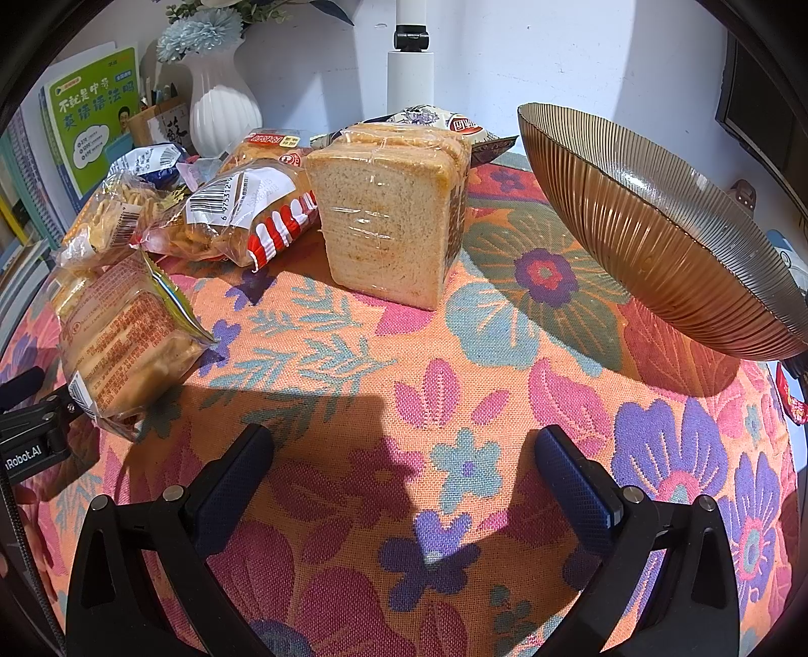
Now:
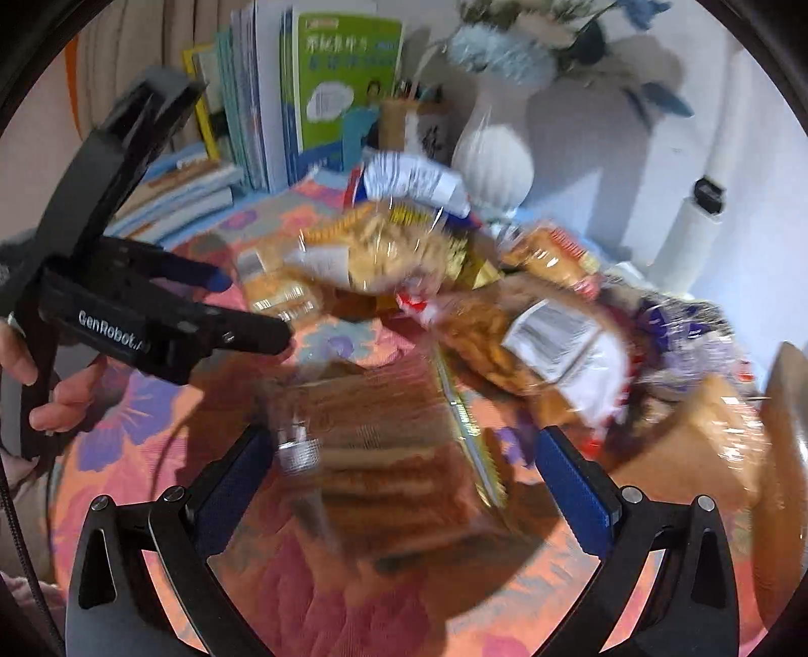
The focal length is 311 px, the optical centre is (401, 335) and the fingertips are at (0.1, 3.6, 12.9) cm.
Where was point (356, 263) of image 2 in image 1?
[92, 235]
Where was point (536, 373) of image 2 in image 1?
[215, 227]
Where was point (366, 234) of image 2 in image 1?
[97, 214]
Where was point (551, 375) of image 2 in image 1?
[226, 221]
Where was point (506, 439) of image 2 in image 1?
[233, 295]
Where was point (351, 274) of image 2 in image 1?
[92, 245]
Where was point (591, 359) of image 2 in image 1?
[244, 191]
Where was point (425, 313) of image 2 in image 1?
[151, 243]
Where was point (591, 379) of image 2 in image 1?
[247, 204]
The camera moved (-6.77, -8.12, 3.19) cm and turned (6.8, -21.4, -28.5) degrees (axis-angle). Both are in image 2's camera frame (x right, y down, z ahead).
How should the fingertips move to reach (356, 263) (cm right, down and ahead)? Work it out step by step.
Same point in image 1: (92, 235)
Lens distortion: too large to triangulate
Estimated depth ≈ 14.1 cm
Right of the camera = (x - centre x) * depth / focal length = (356 - 401) * 14.1 / 311 = -2.0 cm
Down from the camera = (y - centre y) * depth / focal length = (263 - 335) * 14.1 / 311 = -3.3 cm
Offset = (right, down, depth) - fingertips = (-2.0, -3.3, 14.1) - (0.1, 3.6, 12.9) = (-2.1, -6.9, 1.2) cm
Between the fingers? no
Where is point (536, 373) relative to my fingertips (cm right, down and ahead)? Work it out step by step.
Same point in image 1: (215, 227)
Lens distortion: too large to triangulate
Estimated depth ≈ 12.6 cm
Right of the camera ≈ 5.9 cm
Down from the camera ≈ 1.6 cm
Offset = (right, down, depth) - fingertips = (5.9, 1.6, 12.6) - (0.1, 3.6, 12.9) = (5.8, -2.0, -0.3) cm
Between the fingers? no
